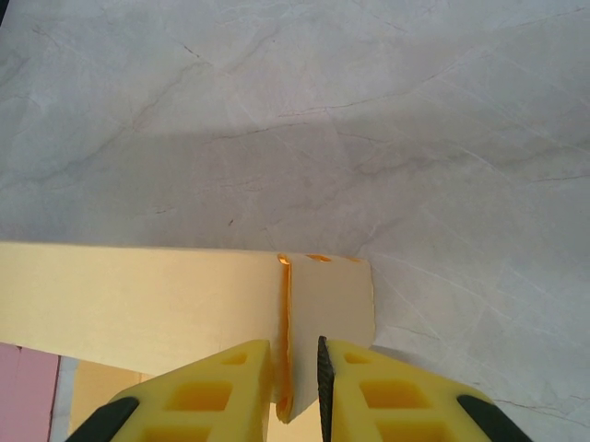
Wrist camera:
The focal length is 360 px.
**What's the distance from my viewpoint to point [260, 236]?
Options: 21 centimeters | 31 centimeters | 14 centimeters**
21 centimeters

**What's the distance from my viewpoint to point [541, 230]?
Options: 16 centimeters | 22 centimeters | 11 centimeters**
16 centimeters

**What's the distance from my viewpoint to point [368, 190]?
Options: 19 centimeters | 9 centimeters**
19 centimeters

**What's the distance from my viewpoint to point [185, 35]?
Options: 43 centimeters | 15 centimeters | 9 centimeters | 25 centimeters**
25 centimeters

**What's the distance from my viewpoint to point [369, 161]?
Options: 10 centimeters | 3 centimeters | 19 centimeters | 6 centimeters**
19 centimeters

**What's the distance from my viewpoint to point [257, 110]?
Options: 22 centimeters | 11 centimeters**
22 centimeters

